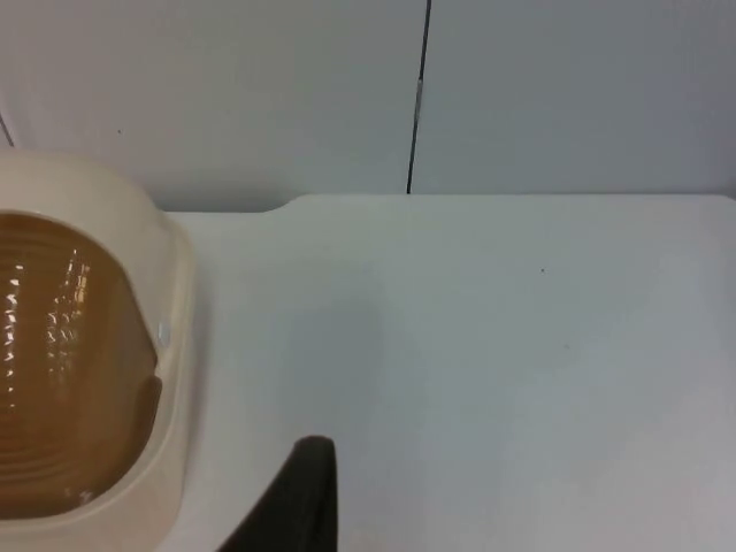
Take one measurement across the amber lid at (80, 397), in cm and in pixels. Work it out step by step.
True size ≈ 14.8 cm
Endpoints: (80, 235), (80, 505)
Size in the image = 505 − 235 = 270 px
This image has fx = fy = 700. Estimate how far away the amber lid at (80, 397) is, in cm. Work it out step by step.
Depth = focal length × true size / size in the image = 700 × 14.8 / 270 = 38.4 cm
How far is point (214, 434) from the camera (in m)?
0.561
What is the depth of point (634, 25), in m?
0.603
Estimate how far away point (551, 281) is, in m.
0.678
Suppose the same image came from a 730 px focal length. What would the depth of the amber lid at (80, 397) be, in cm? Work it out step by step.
Depth = focal length × true size / size in the image = 730 × 14.8 / 270 = 40.0 cm
